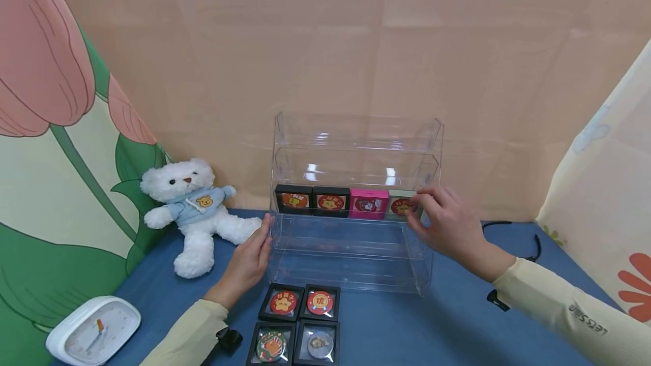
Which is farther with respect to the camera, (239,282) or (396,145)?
(396,145)

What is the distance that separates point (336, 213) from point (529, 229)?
57.2cm

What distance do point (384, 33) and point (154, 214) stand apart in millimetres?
598

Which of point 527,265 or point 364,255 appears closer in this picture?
point 527,265

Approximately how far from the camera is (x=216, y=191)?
24.41 inches

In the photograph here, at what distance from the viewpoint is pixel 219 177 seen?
68.3cm

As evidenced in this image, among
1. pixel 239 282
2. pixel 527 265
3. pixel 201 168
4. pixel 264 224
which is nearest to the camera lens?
pixel 527 265

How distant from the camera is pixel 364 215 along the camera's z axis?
1.619 ft

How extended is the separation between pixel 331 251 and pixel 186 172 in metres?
0.40

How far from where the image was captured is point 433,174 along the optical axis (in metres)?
0.46

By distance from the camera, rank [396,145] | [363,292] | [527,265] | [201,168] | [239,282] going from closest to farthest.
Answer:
1. [527,265]
2. [239,282]
3. [363,292]
4. [396,145]
5. [201,168]

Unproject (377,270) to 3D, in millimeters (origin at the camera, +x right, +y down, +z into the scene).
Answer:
(107, 216, 538)

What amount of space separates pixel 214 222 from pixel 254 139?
0.801ft

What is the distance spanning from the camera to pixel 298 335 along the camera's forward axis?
41.2cm

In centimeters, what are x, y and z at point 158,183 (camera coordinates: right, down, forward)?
(-38.9, 0.2, 54.7)

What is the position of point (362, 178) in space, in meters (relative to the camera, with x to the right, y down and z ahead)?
(0.082, -0.013, 0.602)

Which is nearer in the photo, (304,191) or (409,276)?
(304,191)

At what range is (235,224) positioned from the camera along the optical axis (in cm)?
58.9

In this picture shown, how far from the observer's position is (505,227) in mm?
658

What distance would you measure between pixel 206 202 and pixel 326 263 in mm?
328

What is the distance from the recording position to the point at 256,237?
0.43m

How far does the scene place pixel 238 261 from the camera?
407mm

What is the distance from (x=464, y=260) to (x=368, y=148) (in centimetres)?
31.5
